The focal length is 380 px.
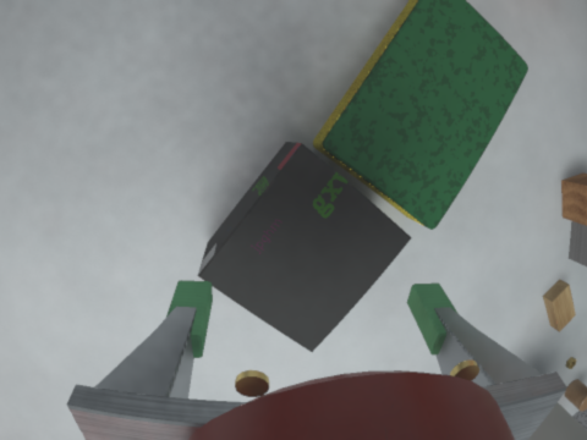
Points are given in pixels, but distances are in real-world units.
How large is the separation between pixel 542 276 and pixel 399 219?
0.428ft

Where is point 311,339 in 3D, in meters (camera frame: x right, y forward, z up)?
(0.008, 0.154, -0.050)

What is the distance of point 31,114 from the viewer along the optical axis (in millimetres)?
160

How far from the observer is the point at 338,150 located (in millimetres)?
159

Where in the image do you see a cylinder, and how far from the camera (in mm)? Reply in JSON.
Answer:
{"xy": [580, 395], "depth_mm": 246}

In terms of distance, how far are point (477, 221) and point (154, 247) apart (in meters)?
0.186

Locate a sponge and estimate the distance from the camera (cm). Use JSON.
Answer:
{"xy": [424, 108], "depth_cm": 16.0}

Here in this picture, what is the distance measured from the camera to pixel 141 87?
0.167m

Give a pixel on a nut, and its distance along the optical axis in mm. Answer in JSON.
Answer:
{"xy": [571, 362], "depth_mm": 250}

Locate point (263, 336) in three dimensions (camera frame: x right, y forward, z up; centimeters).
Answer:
(-1.6, 20.5, -6.6)

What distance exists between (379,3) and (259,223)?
13.5 cm

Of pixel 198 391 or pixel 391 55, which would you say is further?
pixel 198 391

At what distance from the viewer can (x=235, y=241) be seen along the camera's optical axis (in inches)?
5.52

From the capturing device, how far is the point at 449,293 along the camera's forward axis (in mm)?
217

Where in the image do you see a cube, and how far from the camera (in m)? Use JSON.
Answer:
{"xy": [585, 198], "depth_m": 0.192}

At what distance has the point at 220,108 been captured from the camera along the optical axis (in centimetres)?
17.6

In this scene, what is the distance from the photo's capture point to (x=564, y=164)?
0.693 ft

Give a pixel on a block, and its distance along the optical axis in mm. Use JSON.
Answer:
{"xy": [559, 304], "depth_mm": 222}

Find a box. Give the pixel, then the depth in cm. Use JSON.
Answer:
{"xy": [301, 247], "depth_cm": 14.4}

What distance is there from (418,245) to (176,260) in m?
0.134

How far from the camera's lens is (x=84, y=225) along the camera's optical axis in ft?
0.584

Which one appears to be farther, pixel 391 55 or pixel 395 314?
pixel 395 314
